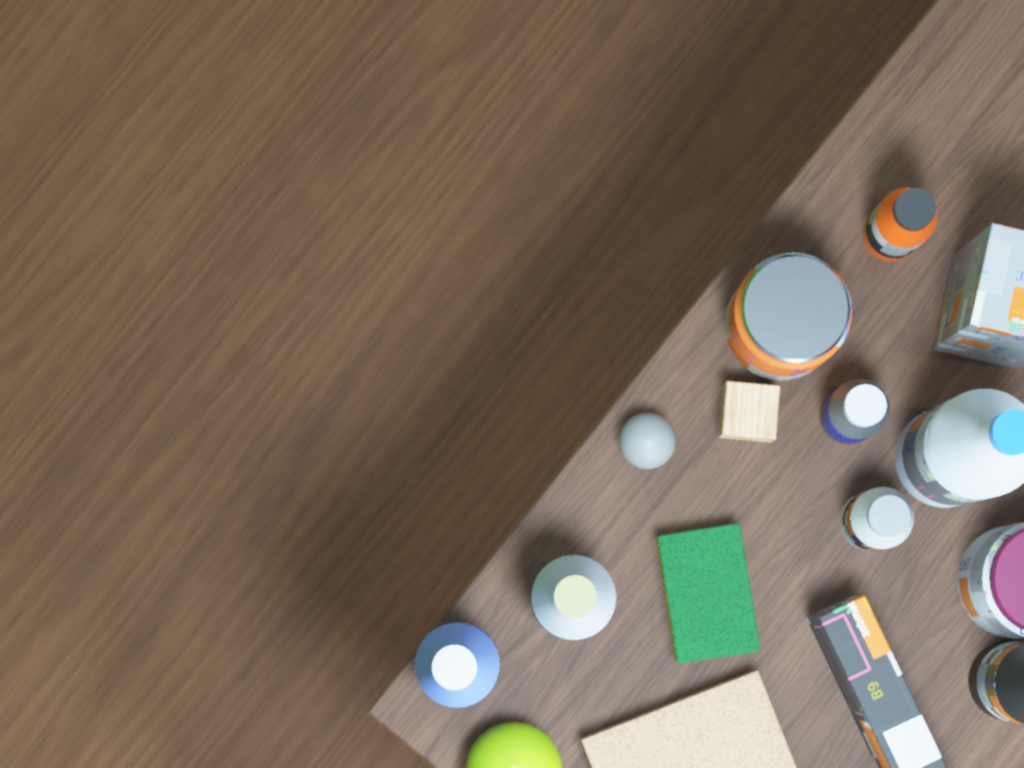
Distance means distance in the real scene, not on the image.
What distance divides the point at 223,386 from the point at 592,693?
2.657ft

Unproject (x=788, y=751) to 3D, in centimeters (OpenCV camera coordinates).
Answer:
(20.7, 27.5, 208.4)

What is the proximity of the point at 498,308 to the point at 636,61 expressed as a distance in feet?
0.950

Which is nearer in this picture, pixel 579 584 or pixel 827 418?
pixel 579 584

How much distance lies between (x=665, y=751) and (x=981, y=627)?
10.27 inches

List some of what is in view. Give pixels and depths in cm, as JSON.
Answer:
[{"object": "bottle", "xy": [457, 664], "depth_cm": 189.4}]

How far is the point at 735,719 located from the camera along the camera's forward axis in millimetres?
2086

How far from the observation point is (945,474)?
194.7 centimetres

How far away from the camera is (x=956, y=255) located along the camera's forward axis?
2123 millimetres

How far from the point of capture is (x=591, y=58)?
9.323 feet

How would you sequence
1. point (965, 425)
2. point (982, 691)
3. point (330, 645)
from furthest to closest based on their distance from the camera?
1. point (330, 645)
2. point (982, 691)
3. point (965, 425)

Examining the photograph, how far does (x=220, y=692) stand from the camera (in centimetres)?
278.7

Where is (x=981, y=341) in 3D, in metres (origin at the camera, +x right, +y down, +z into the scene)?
(0.343, -0.031, 2.035)

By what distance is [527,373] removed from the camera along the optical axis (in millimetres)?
2815

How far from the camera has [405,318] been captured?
281.9 cm

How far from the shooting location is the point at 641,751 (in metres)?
2.084

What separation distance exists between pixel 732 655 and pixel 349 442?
0.800 meters

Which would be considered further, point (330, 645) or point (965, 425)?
point (330, 645)
